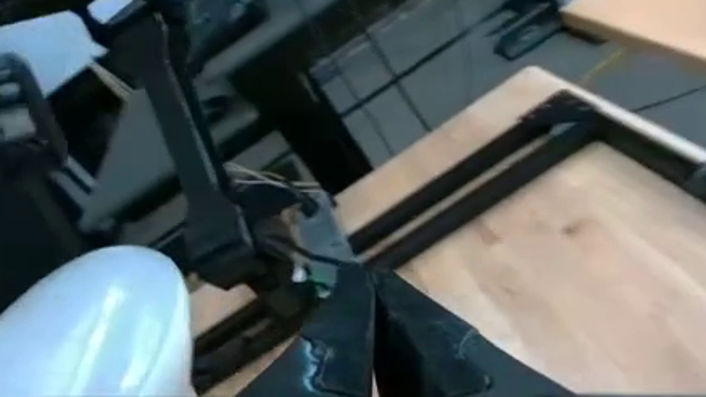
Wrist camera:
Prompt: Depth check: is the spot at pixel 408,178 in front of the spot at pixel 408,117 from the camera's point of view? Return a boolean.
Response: True

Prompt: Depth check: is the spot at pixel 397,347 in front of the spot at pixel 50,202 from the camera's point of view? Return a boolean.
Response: True

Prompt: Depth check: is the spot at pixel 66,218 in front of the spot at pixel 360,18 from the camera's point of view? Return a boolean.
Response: False

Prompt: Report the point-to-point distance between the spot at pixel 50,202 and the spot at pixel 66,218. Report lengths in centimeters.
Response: Around 12.1cm

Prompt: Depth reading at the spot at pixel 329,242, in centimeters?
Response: Around 60.6cm

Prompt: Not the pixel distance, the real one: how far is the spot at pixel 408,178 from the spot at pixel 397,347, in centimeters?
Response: Around 58.6cm

